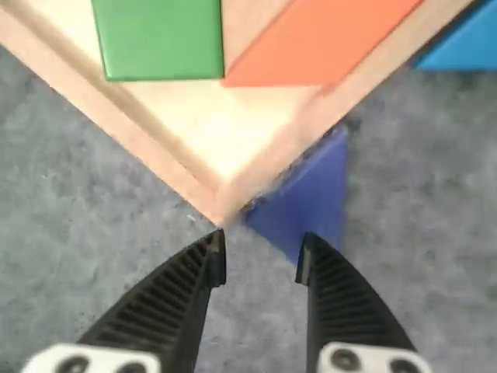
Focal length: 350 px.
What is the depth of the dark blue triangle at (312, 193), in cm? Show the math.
Actual size ~ 2.8 cm
Edges: (290, 169), (343, 227)
Size in the image = sqrt((343 - 290)**2 + (227 - 169)**2) = 79 px
Depth = focal length * actual size / size in the image = 350 * 2.8 / 79 = 12.4 cm
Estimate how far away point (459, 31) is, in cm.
10.1
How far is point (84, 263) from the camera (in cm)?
14.2
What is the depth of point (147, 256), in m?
0.140
